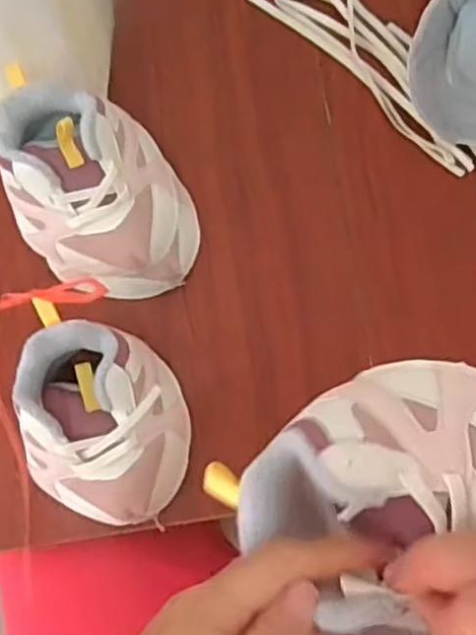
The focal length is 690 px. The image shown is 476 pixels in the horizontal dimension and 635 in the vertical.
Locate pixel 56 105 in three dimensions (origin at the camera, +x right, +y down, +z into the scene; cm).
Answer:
(-11.1, -13.1, 43.0)

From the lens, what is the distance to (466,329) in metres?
0.488

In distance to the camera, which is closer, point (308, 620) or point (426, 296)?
point (308, 620)

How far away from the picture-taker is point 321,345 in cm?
48.9

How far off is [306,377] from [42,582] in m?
0.220

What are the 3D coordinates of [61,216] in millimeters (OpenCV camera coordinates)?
(-111, -65, 446)

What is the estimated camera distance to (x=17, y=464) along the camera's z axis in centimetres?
48.4

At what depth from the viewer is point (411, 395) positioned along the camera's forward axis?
274 millimetres

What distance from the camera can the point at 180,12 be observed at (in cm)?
54.7

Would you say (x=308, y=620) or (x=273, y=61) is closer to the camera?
(x=308, y=620)

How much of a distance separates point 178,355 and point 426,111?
25.6cm

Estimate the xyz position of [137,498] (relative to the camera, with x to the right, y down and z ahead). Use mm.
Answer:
(-63, 113, 455)

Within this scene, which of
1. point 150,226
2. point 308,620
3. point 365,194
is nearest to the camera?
point 308,620

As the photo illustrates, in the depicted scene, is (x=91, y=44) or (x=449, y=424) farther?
(x=91, y=44)

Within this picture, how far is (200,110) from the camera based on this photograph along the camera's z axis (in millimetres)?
535

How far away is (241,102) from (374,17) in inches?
5.03

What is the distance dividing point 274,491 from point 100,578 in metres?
0.248

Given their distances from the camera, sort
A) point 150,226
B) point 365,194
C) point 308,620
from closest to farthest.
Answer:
point 308,620, point 150,226, point 365,194

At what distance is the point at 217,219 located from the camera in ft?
1.689

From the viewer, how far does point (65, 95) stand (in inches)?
16.84

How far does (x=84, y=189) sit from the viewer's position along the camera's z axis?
440 millimetres

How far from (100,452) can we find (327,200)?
0.238m

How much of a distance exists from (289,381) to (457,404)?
0.220 m
